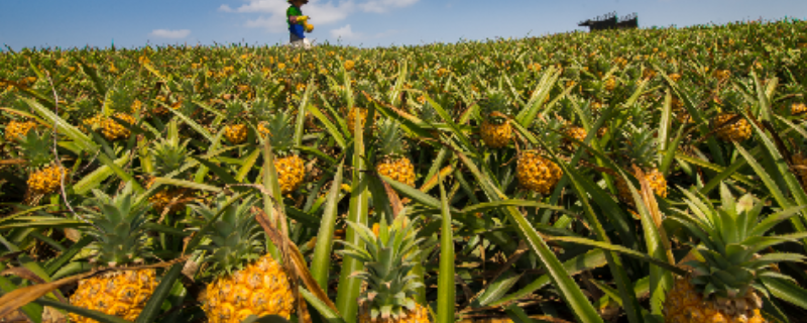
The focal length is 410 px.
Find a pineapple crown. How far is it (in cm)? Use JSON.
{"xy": [118, 227], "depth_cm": 82.2}
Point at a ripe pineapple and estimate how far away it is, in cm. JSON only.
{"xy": [644, 160], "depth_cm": 118.9}
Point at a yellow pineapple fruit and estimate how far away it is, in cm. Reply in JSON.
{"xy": [285, 152], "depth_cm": 135.9}
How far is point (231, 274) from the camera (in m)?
0.777
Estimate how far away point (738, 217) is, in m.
0.710
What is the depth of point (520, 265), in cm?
110.9
